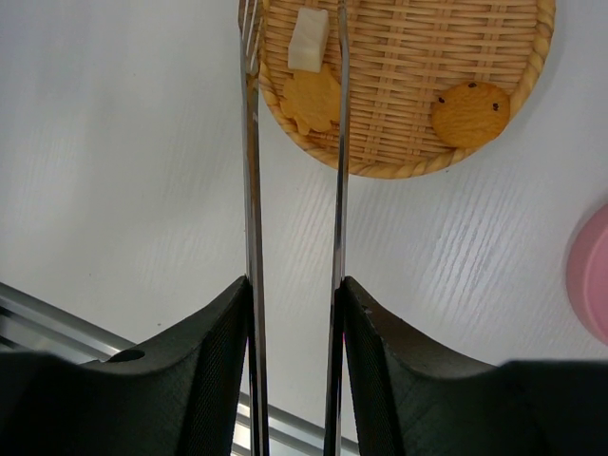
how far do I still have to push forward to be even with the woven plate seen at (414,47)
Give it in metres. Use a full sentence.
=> Counting only the direction the gripper points, the woven plate seen at (414,47) is ahead of the jaw tips by 0.160 m.
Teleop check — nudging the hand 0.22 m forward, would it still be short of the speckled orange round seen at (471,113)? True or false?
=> false
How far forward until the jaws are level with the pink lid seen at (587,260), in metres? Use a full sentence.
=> In the pointing direction, the distance still to close between the jaws and the pink lid seen at (587,260) is 0.051 m.
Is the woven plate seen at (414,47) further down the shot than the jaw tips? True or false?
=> False.
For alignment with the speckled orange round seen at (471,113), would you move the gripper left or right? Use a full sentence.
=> Relative to my fingers, the speckled orange round seen at (471,113) is on my right.
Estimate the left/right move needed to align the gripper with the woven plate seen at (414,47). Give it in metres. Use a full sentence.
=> The lateral move that lines the hand up with the woven plate seen at (414,47) is 0.075 m to the right.
